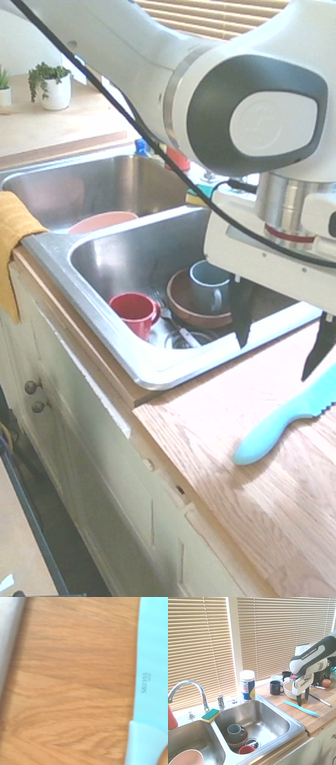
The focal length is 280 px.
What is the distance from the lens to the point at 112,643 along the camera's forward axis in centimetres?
22.2

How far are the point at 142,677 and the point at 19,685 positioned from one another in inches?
3.81

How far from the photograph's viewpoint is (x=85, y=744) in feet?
0.731

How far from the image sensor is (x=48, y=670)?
0.218m

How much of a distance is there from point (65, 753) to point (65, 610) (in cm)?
11.3

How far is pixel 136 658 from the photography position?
0.222m

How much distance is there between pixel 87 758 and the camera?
0.733 feet

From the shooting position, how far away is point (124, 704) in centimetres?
22.5

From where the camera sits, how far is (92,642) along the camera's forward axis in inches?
8.68

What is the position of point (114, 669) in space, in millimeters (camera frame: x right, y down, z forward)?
(25, -9, 223)

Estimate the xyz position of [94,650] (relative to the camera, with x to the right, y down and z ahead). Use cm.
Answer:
(0.9, -2.4, 22.1)

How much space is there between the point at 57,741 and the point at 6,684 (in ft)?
0.197

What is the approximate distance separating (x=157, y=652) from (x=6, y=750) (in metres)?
0.142

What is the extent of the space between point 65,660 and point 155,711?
8.1cm

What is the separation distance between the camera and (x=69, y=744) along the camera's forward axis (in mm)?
222

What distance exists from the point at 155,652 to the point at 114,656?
1.27 inches

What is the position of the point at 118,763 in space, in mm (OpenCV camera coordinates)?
(28, 66, 226)

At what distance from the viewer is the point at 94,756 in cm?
22.4
